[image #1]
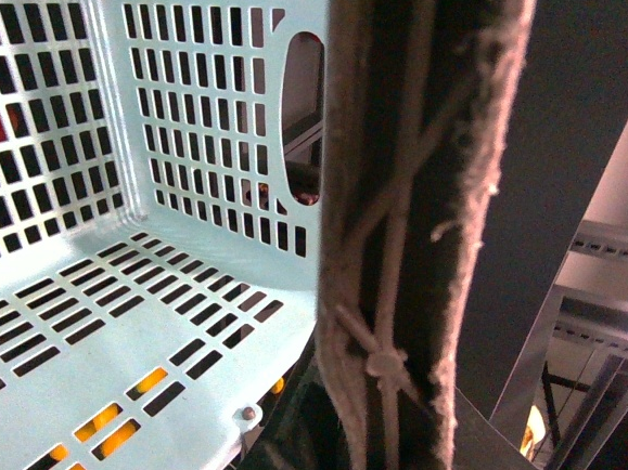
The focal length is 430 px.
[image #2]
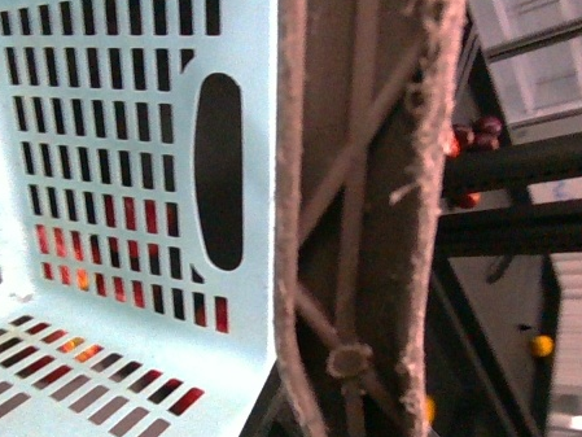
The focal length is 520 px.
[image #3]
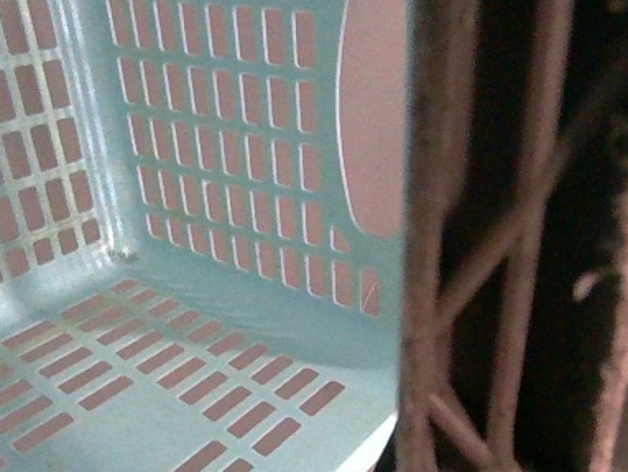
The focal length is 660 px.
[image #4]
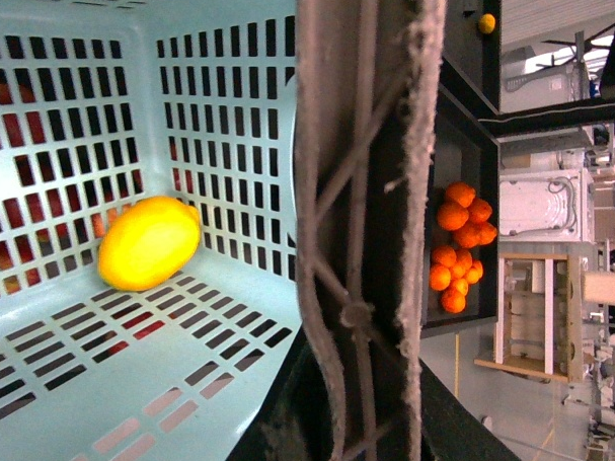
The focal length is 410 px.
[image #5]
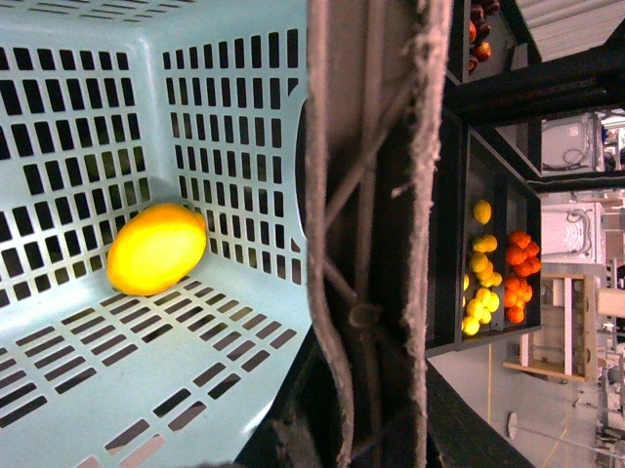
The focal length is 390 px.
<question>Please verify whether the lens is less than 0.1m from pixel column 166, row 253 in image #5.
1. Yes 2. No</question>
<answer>2</answer>
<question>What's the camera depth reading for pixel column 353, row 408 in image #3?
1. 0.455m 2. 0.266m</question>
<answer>2</answer>
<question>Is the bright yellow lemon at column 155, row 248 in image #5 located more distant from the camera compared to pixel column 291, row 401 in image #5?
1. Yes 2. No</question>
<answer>1</answer>
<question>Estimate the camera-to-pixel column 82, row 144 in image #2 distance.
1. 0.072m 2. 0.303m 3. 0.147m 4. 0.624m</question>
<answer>2</answer>
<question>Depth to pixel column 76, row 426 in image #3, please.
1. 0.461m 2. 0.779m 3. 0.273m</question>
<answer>3</answer>
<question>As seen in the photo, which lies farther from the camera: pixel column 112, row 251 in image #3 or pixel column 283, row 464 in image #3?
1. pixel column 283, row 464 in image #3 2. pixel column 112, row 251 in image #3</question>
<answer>2</answer>
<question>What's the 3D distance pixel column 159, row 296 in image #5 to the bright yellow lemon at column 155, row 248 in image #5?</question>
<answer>0.022m</answer>
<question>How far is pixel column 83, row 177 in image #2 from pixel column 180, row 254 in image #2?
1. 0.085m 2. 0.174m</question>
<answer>1</answer>
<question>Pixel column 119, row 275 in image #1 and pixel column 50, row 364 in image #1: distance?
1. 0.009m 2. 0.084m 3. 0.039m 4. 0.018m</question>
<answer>2</answer>
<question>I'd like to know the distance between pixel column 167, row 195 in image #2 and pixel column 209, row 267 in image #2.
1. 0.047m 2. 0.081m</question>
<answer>1</answer>
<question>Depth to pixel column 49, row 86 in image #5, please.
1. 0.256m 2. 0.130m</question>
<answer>2</answer>
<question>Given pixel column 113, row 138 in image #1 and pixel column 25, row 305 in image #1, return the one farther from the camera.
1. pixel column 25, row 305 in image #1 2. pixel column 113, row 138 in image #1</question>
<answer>2</answer>
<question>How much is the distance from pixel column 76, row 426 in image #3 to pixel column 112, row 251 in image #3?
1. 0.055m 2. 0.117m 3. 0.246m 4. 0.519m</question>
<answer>2</answer>
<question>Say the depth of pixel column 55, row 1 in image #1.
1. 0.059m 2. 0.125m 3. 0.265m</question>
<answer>3</answer>
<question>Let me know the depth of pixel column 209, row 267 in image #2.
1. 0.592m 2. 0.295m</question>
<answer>2</answer>
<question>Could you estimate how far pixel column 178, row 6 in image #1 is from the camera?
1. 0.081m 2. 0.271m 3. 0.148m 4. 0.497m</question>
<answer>2</answer>
